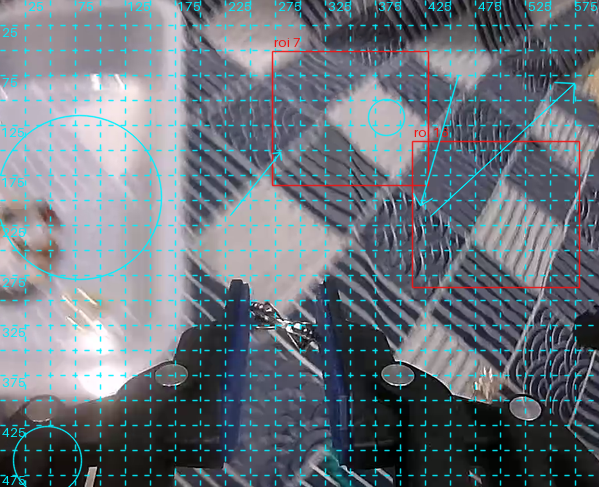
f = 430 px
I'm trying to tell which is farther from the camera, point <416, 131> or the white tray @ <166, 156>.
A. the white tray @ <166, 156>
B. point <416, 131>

B

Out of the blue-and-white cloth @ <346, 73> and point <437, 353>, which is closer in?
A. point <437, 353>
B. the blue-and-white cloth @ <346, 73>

A

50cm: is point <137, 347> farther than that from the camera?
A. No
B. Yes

A

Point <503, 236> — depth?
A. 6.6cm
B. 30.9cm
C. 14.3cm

B

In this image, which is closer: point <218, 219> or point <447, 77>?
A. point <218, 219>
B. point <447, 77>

A

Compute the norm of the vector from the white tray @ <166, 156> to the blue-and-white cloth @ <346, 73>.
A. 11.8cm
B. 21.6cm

B

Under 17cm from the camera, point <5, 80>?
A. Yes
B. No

B

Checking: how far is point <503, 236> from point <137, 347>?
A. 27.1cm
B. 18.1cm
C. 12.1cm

A

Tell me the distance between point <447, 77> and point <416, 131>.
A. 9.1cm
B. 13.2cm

A

